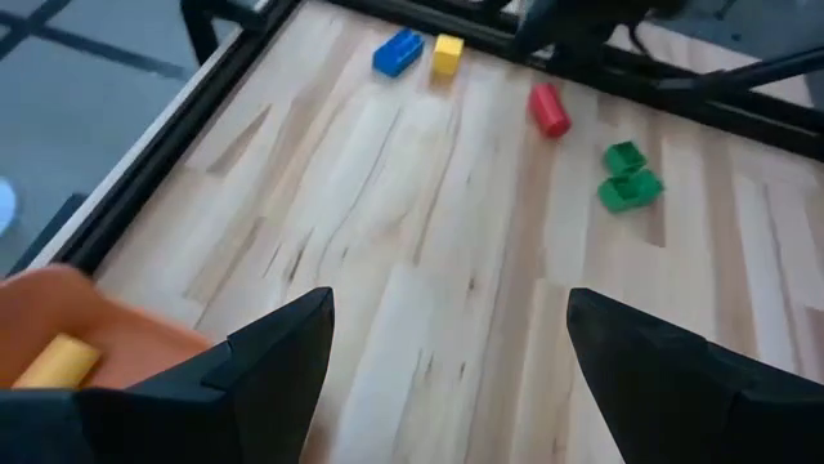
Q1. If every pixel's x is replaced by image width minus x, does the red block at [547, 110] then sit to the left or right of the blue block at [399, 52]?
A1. left

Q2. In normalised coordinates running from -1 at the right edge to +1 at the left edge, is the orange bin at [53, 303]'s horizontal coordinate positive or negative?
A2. positive

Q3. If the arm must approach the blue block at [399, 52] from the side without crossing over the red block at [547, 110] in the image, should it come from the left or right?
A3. left

